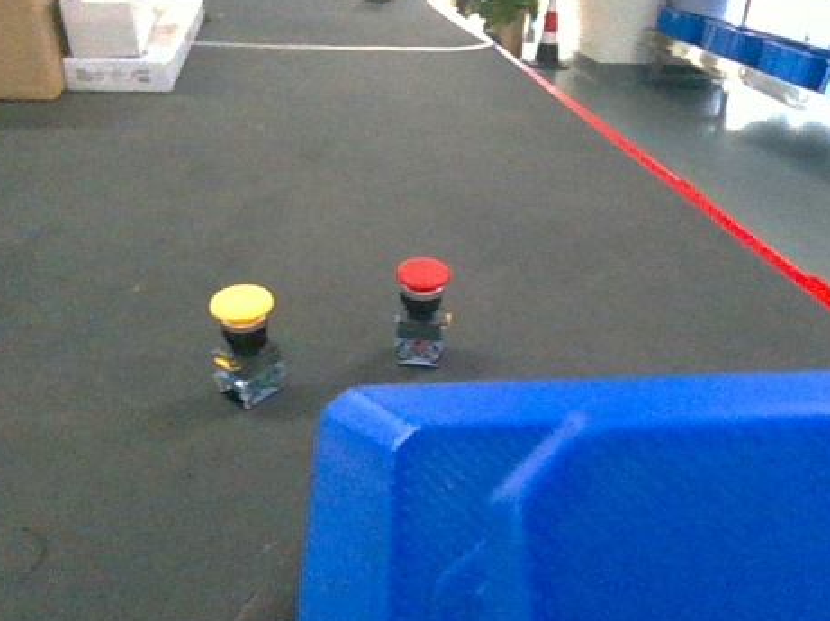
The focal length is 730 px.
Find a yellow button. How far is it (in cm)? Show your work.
Pixel: (238, 305)
Opposite edges: (209, 306), (272, 306)
Apparent size = 272 - 209 = 63 px
Physical size: about 4.0 cm
Depth = focal length * physical size / apparent size = 730 * 4.0 / 63 = 46.3 cm
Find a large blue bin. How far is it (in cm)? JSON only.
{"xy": [775, 551], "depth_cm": 6.2}
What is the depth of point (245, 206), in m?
0.79
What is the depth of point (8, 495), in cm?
42.0
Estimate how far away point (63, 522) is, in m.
0.41
